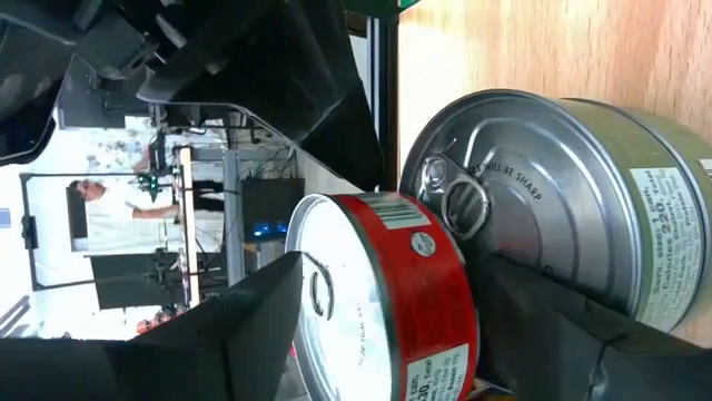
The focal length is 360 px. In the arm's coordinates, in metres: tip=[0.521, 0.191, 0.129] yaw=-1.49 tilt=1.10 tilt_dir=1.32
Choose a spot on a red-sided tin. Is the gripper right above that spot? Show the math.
Red-sided tin: at (412, 301)
Spot straight below the gripper: (392, 266)
Offset right in the picture ~ 0.020 m
Offset up in the picture ~ -0.004 m
Picture right, in the arm's axes = (cos(yaw), sin(yaw)) = (cos(-1.49), sin(-1.49)) = (0.081, -0.997)
Picture up, in the arm's axes = (-sin(yaw), cos(yaw)) = (0.997, 0.081)
Move = offset right * picture right + offset up * picture up = 0.020 * (0.081, -0.997) + (-0.004) * (0.997, 0.081) = (-0.002, -0.020) m
Target = tip + move = (0.521, 0.191) + (-0.002, -0.020) = (0.519, 0.171) m
Length of the move = sqrt((-0.002)**2 + (-0.020)**2) = 0.02010 m
Lined up (within 0.02 m)? 0.02010 >= 0.02, so no
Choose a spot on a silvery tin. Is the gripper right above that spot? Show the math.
Silvery tin: at (579, 212)
Spot straight below the gripper: (392, 266)
Offset right in the picture ~ 0.045 m
Offset up in the picture ~ 0.018 m
Picture right, in the arm's axes = (cos(yaw), sin(yaw)) = (cos(-1.49), sin(-1.49)) = (0.081, -0.997)
Picture up, in the arm's axes = (-sin(yaw), cos(yaw)) = (0.997, 0.081)
Move = offset right * picture right + offset up * picture up = 0.045 * (0.081, -0.997) + 0.018 * (0.997, 0.081) = (0.022, -0.043) m
Target = tip + move = (0.521, 0.191) + (0.022, -0.043) = (0.543, 0.148) m
Length of the move = sqrt(0.022**2 + (-0.043)**2) = 0.048 m
Lined up (within 0.02 m)? 0.048 >= 0.02, so no
